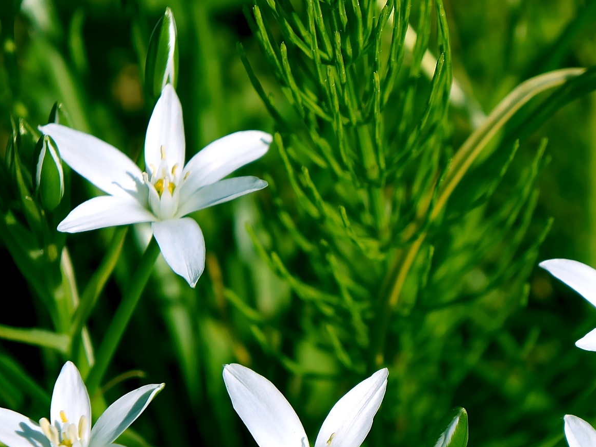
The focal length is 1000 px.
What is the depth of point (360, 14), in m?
0.171
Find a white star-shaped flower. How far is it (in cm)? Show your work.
Position in the image: (160, 181)
Opposite edges: (62, 157), (266, 185)
Apparent span = sqrt((266 - 62)^2 + (185 - 157)^2) = 206 px
True span: about 3.5 cm
Distance from the camera = focal length * true span / apparent span = 1000 * 3.5 / 206 = 17.0 cm
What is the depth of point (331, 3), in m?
0.172
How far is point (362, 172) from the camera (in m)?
0.191
